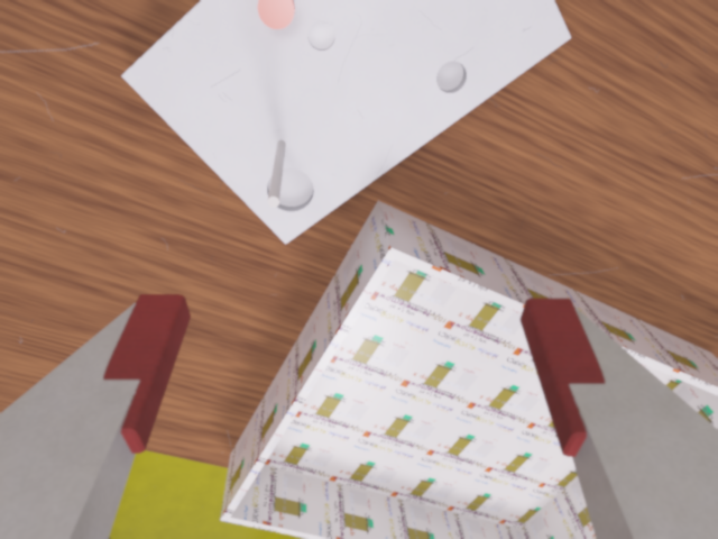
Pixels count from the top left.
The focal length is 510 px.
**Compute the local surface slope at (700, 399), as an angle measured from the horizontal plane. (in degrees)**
approx. 90 deg

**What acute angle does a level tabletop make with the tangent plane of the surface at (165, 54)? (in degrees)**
approx. 0 deg

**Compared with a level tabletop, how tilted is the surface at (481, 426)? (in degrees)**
approx. 0 deg

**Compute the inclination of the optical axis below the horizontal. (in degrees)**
approx. 57 deg

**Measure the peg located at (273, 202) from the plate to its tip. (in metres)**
approx. 0.07 m

